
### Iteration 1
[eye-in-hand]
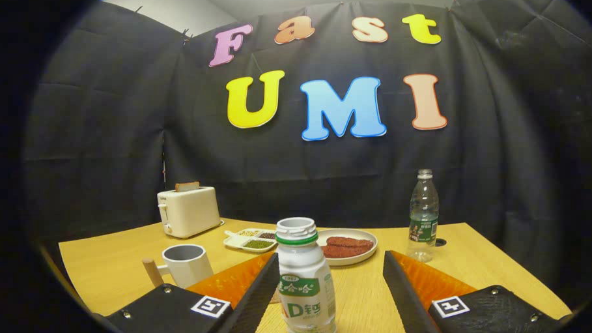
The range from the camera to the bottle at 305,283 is 155 millimetres.

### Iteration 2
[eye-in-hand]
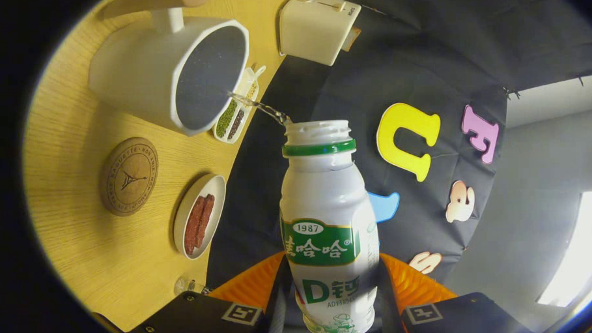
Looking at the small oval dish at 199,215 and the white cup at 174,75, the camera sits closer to the white cup.

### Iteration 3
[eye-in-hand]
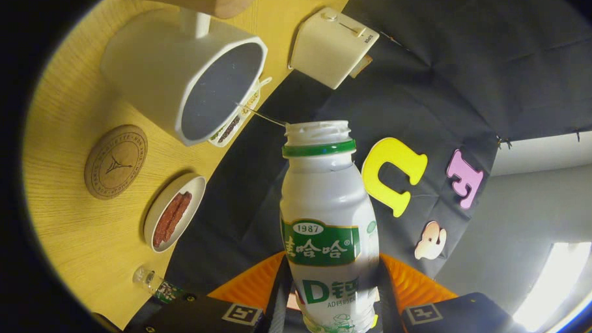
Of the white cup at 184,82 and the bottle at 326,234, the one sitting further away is the bottle.
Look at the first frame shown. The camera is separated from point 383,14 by 795 millimetres.

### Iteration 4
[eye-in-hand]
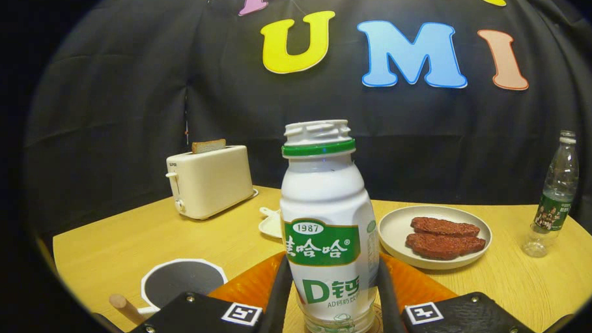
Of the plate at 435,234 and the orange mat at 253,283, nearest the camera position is the orange mat.
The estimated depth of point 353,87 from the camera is 664 millimetres.
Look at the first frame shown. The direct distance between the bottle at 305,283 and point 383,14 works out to 1316 millimetres.
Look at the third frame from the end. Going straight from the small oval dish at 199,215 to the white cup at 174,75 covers 386 millimetres.
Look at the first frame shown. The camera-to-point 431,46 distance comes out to 725 millimetres.
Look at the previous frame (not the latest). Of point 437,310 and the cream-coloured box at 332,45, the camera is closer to point 437,310.
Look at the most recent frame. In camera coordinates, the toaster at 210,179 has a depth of 516 millimetres.
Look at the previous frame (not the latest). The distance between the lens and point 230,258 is 747 millimetres.
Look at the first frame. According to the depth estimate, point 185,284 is 247 millimetres from the camera.
